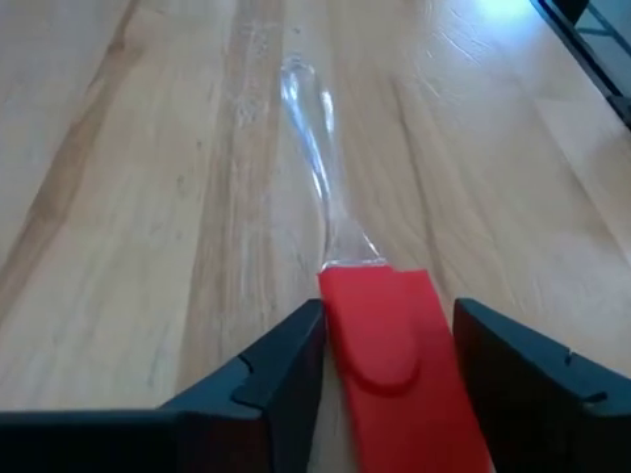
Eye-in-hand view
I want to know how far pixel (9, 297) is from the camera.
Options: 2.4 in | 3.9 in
3.9 in
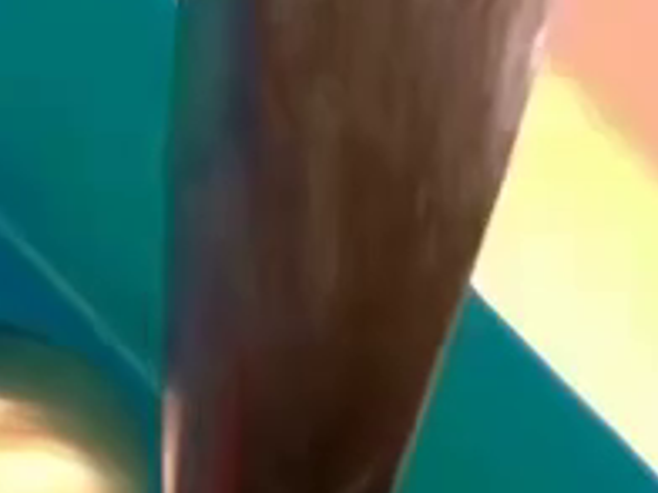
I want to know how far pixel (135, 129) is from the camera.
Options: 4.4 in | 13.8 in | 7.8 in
7.8 in
